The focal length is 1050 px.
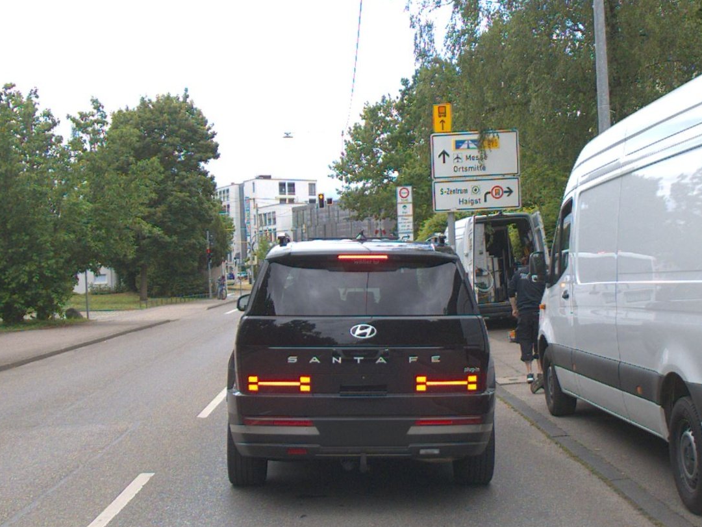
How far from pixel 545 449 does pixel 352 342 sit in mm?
3241

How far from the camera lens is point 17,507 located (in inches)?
270

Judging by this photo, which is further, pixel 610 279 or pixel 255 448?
pixel 610 279

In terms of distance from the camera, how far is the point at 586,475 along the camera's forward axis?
305 inches

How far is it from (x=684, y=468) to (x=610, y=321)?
6.31 feet

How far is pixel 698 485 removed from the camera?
658cm

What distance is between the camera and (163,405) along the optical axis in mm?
12007

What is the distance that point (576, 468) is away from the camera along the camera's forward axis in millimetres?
8134

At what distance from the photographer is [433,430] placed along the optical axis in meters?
6.66

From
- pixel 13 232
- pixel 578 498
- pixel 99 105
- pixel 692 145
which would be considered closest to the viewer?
pixel 692 145

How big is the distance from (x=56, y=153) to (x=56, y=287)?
5026mm

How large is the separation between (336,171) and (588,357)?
181ft

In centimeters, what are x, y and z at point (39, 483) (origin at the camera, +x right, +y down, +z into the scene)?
(-226, 152, 765)

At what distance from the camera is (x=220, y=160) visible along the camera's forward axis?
62.7 meters

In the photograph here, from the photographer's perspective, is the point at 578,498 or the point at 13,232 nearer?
the point at 578,498

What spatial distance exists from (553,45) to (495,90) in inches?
91.1

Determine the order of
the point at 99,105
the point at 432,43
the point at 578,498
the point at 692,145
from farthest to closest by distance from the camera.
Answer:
the point at 99,105, the point at 432,43, the point at 578,498, the point at 692,145

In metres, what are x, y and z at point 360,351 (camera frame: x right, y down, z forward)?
(0.06, 0.53, 6.68)

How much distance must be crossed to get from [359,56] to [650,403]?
17.7m

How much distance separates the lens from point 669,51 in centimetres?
1961

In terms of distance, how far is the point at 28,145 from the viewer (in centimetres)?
3372

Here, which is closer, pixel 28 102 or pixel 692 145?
pixel 692 145

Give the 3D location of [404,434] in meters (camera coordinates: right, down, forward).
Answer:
(0.34, 1.03, 6.64)
